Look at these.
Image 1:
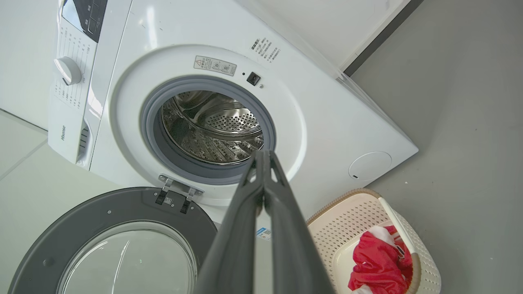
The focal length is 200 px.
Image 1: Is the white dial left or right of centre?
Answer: left
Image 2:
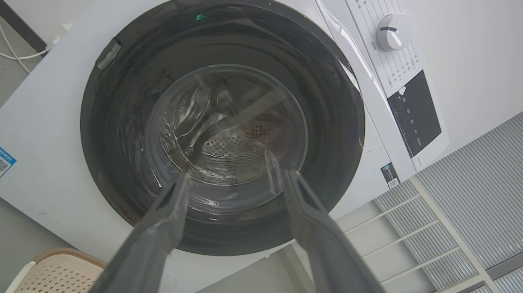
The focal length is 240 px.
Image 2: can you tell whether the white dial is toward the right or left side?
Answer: right
